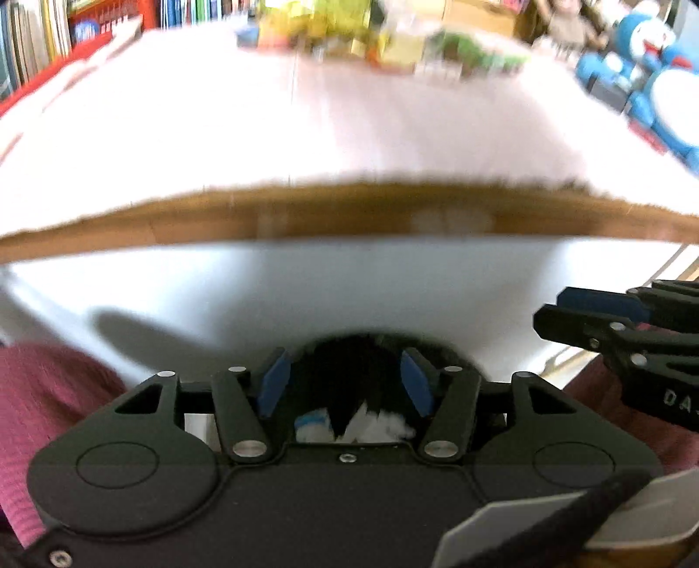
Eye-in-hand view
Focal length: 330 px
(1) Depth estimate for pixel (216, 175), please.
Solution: 15.6 cm
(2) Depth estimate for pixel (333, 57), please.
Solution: 26.6 cm
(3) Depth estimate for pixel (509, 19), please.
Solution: 51.5 cm
